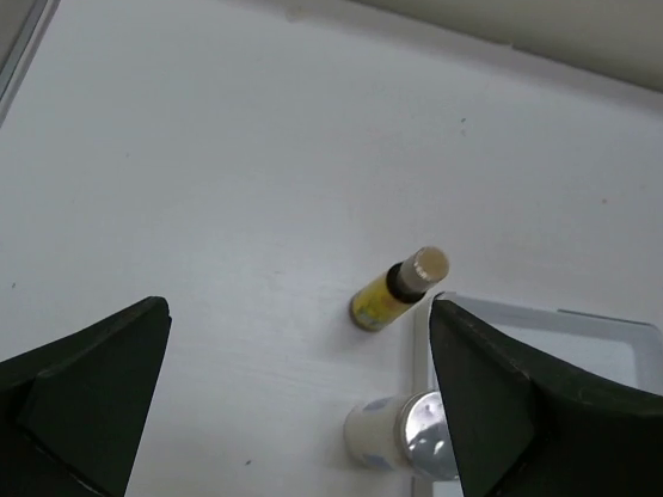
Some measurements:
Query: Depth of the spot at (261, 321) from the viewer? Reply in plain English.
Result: Measured from the camera, the spot at (261, 321) is 45.3 cm away.
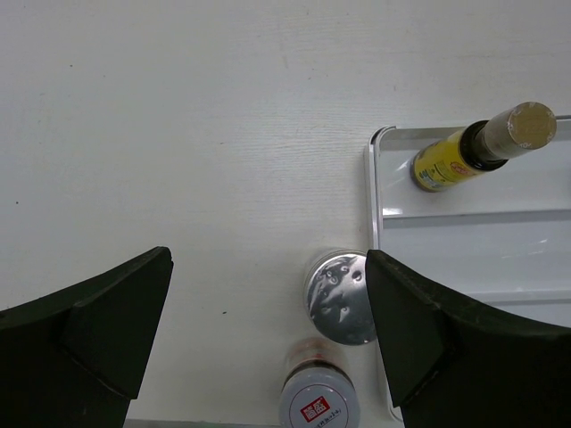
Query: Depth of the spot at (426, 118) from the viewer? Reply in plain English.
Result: Measured from the camera, the spot at (426, 118) is 36.1 cm away.
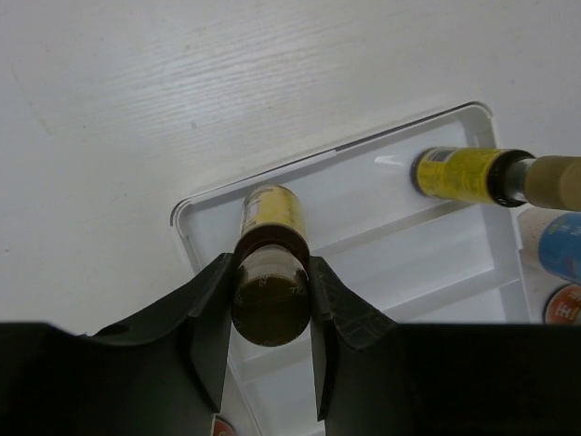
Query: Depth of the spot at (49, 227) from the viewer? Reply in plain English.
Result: Measured from the camera, the spot at (49, 227) is 30.5 cm away.
